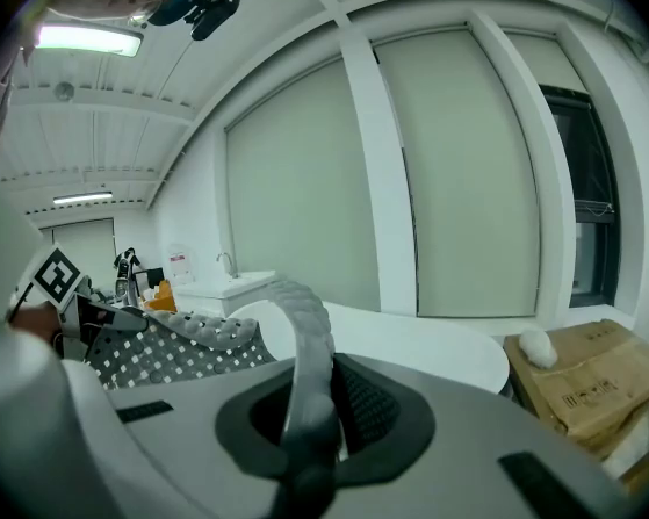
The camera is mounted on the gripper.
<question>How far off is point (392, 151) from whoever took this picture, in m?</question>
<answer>0.825</answer>
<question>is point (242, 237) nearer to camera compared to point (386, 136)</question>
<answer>No</answer>
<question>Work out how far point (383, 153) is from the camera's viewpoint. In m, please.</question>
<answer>0.852</answer>
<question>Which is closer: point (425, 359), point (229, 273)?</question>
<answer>point (425, 359)</answer>
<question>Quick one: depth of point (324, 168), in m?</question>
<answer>1.180</answer>
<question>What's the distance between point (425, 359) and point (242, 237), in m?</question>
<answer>1.829</answer>
